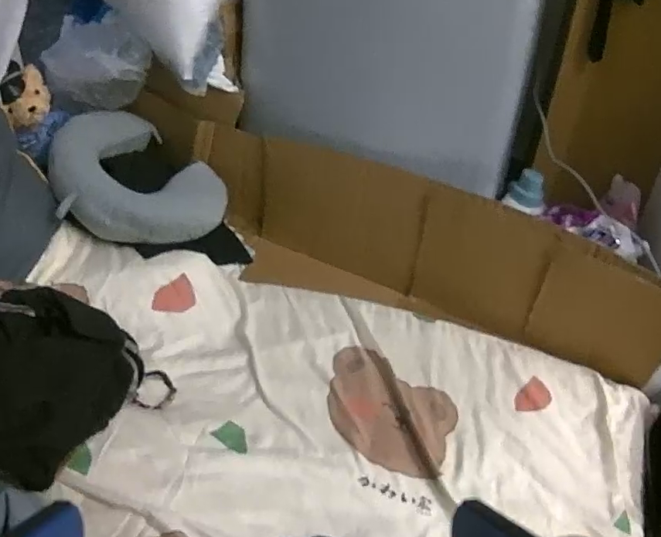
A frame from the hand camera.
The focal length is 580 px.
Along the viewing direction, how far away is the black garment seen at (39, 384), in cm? 58.4 cm from the camera.
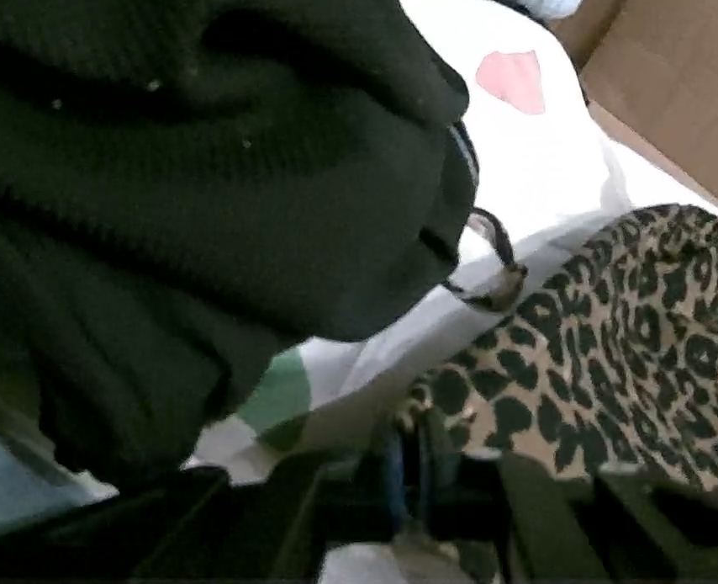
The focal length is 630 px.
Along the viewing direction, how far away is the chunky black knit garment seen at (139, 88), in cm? 9.0 cm from the camera.
